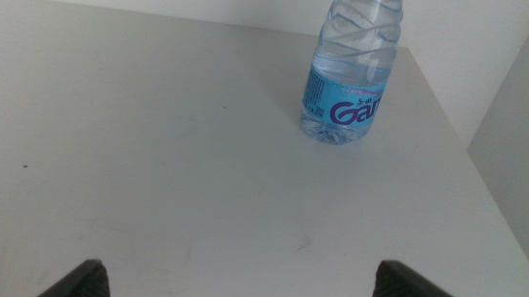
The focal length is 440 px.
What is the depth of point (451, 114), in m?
0.634
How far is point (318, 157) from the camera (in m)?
0.385
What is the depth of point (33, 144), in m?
0.355
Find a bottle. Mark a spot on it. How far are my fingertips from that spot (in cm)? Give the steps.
Where the fingertips would meet: at (244, 288), depth ≈ 11.9 cm
Bottle: at (354, 56), depth ≈ 34.8 cm
Forward = object depth - fingertip depth = 34.8 - 11.9 = 22.9 cm
Right of the fingertips ≈ 10.0 cm
Down from the fingertips ≈ -12.4 cm
Distance = √(forward² + right² + down²) = √(22.9² + 10.0² + (-12.4)²) = 27.9 cm
